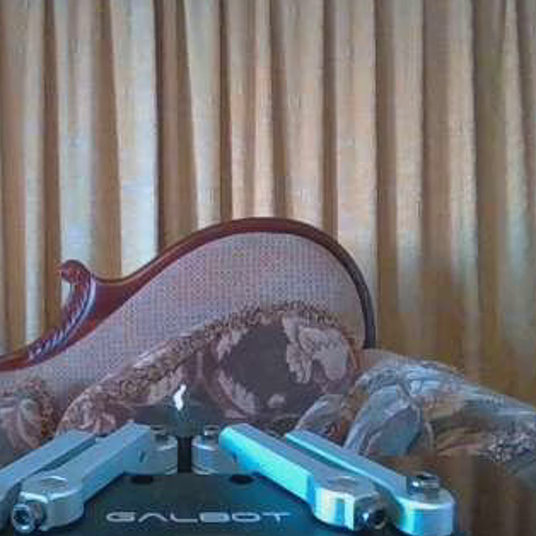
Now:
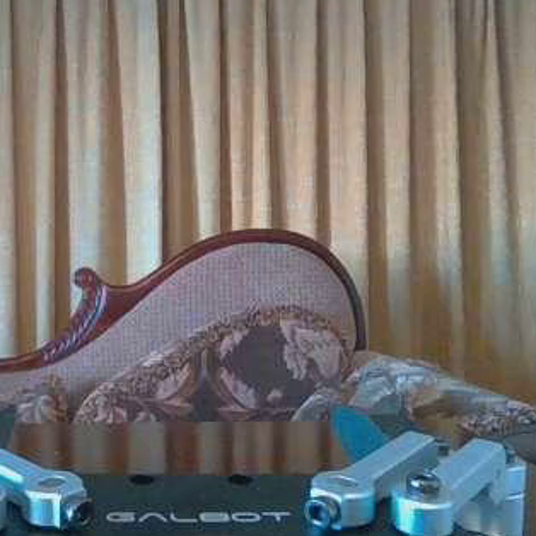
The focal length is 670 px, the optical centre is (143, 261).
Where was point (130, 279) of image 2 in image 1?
[123, 271]
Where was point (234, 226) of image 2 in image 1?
[235, 214]
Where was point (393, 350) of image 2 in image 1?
[404, 349]
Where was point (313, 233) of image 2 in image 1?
[318, 221]
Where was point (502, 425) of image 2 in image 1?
[535, 446]
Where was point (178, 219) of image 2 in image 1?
[175, 207]
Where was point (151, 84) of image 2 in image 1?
[145, 63]
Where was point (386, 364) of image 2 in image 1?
[399, 366]
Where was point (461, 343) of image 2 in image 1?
[476, 339]
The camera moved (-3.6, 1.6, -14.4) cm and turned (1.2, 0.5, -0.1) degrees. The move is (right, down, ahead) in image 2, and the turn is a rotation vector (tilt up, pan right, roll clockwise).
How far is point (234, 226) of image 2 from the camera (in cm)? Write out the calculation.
Same point in image 1: (235, 214)
Lens distortion: small
Corrected for the turn = (235, 214) rotated by (-1.2, -0.5, 0.1) degrees = (229, 228)
Disparity in x = 229 - 234 = -5 px, too small to triangulate
Depth ≈ 254.2 cm
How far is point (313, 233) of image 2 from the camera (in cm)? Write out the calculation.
Same point in image 1: (318, 221)
Lens distortion: small
Corrected for the turn = (318, 221) rotated by (-1.2, -0.5, 0.1) degrees = (312, 235)
Disparity in y = 235 - 233 = 2 px, too small to triangulate
Depth ≈ 253.8 cm
